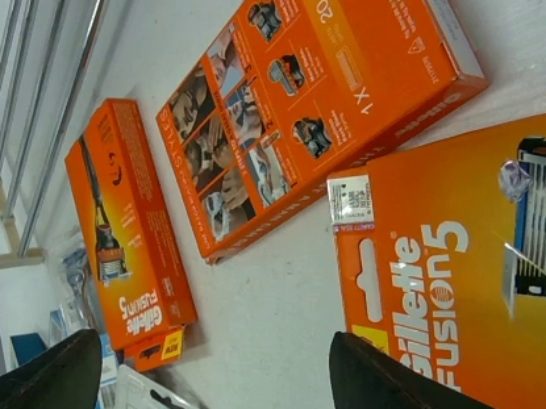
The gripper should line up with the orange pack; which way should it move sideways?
Right
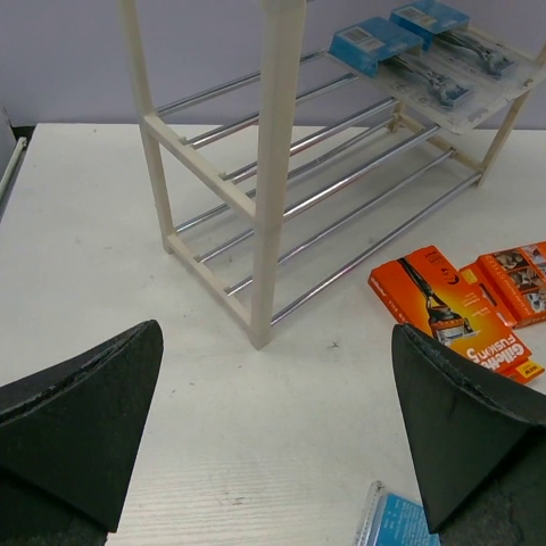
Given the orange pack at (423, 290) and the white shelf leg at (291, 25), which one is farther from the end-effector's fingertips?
The orange pack
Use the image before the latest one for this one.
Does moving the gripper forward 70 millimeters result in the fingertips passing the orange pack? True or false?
False
